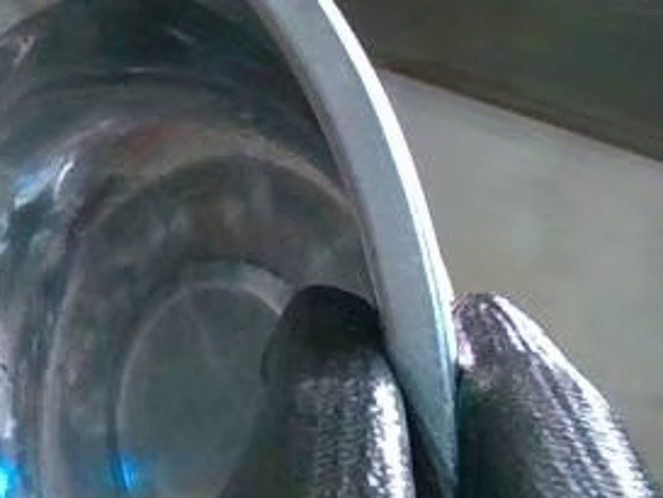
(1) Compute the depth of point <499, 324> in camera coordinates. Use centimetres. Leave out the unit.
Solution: 8.3
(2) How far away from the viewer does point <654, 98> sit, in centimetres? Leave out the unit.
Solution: 51.8
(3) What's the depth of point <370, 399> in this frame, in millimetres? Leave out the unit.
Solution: 72
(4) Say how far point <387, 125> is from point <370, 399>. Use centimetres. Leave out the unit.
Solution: 2.4
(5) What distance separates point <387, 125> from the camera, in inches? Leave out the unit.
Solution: 3.3
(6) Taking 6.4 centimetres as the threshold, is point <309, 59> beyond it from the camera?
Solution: Yes
